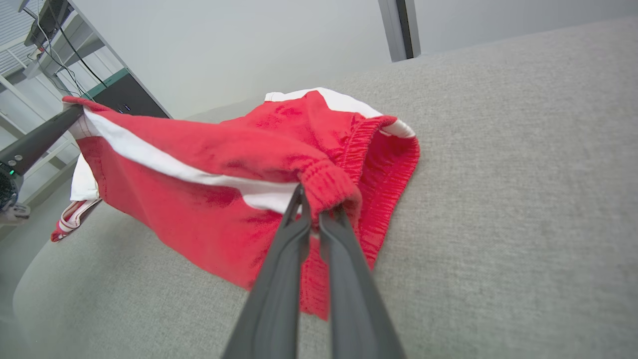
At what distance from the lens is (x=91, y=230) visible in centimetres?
34.0

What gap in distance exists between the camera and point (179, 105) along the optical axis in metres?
1.036

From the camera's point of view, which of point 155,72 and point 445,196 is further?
point 155,72

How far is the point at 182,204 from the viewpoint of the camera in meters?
0.187

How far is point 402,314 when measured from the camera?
0.393 feet

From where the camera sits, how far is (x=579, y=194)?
12.2 cm

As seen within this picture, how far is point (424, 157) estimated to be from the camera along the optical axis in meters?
0.180

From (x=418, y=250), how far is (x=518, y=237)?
0.049 meters

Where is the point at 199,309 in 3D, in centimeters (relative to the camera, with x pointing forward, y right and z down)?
(17.0, -8.4, 9.4)

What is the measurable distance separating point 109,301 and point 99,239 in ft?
0.435

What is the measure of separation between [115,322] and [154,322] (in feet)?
0.171

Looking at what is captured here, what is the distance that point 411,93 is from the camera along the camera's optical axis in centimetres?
25.1

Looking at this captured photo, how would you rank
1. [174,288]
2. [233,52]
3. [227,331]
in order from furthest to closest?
[233,52] > [174,288] > [227,331]

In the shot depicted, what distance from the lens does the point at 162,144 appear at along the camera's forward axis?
6.46 inches

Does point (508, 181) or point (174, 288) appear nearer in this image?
point (508, 181)

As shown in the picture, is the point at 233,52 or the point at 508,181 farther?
the point at 233,52

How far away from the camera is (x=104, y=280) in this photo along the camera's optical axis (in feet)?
0.796

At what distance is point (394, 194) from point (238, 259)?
0.114 metres

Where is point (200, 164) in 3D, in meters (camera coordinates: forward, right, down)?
(0.148, -0.071, -0.007)

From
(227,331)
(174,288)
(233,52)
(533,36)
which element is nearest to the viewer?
(227,331)

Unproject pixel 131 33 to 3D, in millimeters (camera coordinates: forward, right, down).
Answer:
(827, -650, -501)

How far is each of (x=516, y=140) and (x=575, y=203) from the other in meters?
0.055

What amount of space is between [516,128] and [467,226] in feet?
0.288
